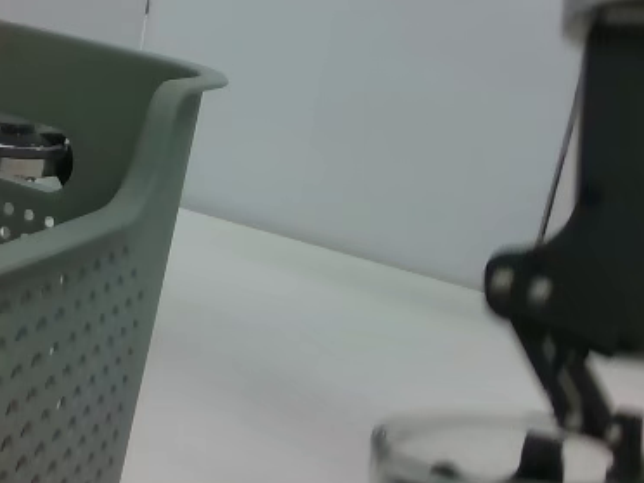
the spot at (x=130, y=402) or the spot at (x=409, y=59) nearer to camera The spot at (x=130, y=402).
the depth at the spot at (x=513, y=11)? 0.854 meters.
what is distance between the spot at (x=130, y=402) and the spot at (x=409, y=59) 0.576 meters.
In terms of distance to the camera, which is greater: the spot at (x=137, y=111) or the spot at (x=388, y=56)? The spot at (x=388, y=56).
I need to know: is the spot at (x=478, y=234) over 1.4 meters from the camera? Nope.
Estimate depth: the spot at (x=494, y=248). 0.894 meters.
